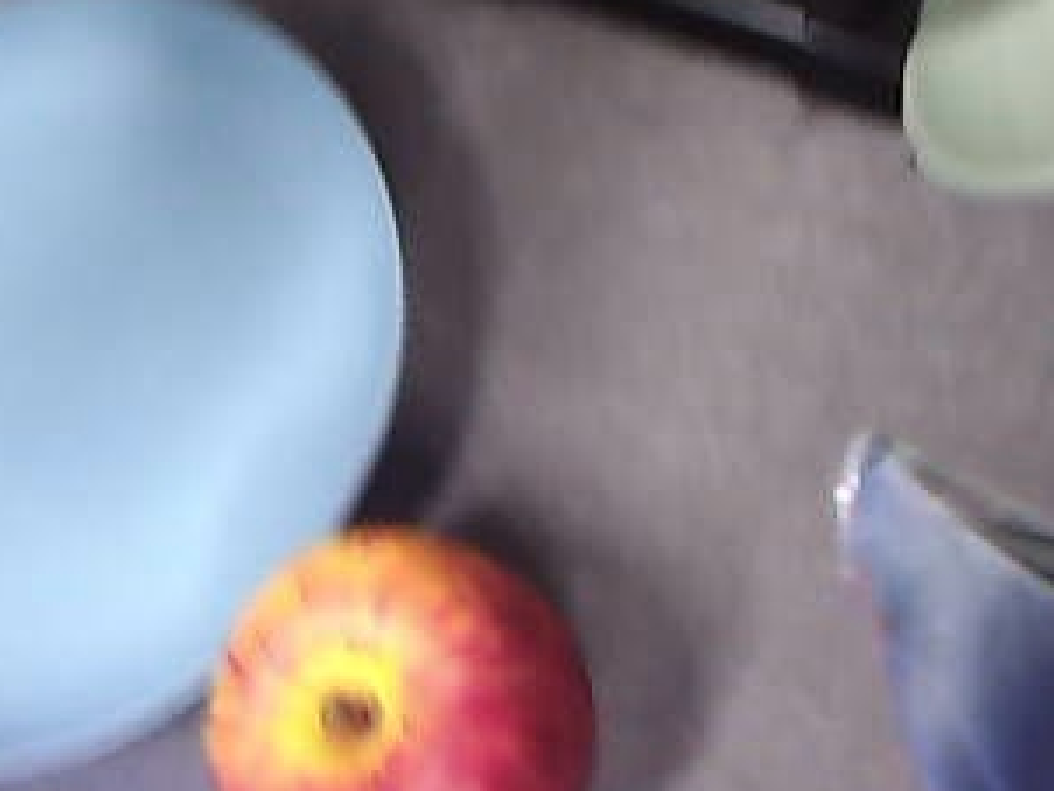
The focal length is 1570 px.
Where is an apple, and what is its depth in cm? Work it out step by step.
Location: (400, 719)
Opposite edges: (211, 694), (593, 737)
Span in pixels = √((593 − 211)² + (737 − 694)²) = 384 px
Real span ≈ 7.4 cm
Depth = focal length × real span / span in pixels = 1570 × 7.4 / 384 = 30.3 cm
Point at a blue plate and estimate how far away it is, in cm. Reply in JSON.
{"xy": [36, 358], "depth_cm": 40.4}
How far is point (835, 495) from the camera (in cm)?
32.9
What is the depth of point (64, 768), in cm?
36.3
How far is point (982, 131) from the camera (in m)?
0.296
